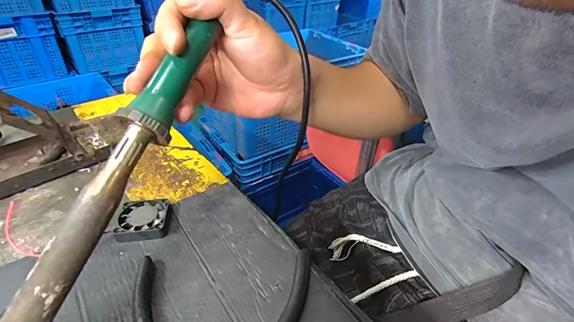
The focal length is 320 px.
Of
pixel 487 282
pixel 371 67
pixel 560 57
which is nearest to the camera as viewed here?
pixel 560 57

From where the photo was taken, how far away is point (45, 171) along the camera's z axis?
317 millimetres

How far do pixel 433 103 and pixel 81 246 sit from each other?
297 mm

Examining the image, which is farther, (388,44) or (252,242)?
(388,44)

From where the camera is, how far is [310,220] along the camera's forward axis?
1.699ft

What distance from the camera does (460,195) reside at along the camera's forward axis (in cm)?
33.1

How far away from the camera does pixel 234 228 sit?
0.273 meters

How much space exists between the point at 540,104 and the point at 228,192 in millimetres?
258

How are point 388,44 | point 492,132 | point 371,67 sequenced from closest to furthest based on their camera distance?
1. point 492,132
2. point 388,44
3. point 371,67

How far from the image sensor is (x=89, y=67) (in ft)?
5.359

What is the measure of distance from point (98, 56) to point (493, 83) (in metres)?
1.859

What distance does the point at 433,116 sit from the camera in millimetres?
315

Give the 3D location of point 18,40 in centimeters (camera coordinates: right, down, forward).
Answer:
(-118.3, -53.1, 138.8)

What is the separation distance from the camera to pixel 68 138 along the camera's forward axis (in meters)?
0.338

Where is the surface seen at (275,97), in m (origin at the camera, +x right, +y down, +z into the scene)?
(-0.010, -0.053, 0.261)

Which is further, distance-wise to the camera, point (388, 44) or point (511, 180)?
point (388, 44)

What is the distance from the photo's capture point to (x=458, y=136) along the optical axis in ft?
0.902

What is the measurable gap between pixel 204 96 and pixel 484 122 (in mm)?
222

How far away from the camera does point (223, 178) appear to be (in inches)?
13.13

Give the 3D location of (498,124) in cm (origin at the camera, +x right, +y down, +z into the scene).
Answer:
(15.8, -2.7, 23.5)

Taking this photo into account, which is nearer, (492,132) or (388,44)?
(492,132)

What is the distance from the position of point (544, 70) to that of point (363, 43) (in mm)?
2756

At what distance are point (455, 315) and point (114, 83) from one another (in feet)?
5.997
